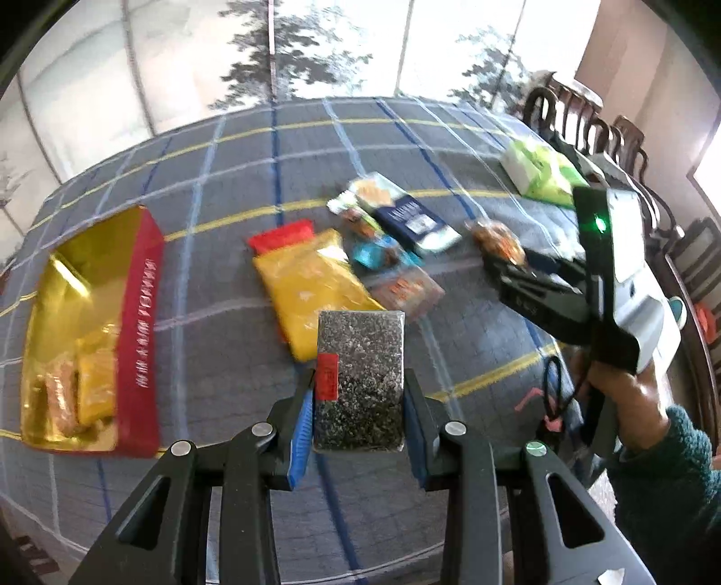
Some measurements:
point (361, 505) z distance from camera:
15 cm
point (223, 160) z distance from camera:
32 cm
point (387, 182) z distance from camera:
29 cm
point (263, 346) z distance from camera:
20 cm
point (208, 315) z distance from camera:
21 cm
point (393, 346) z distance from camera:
11 cm
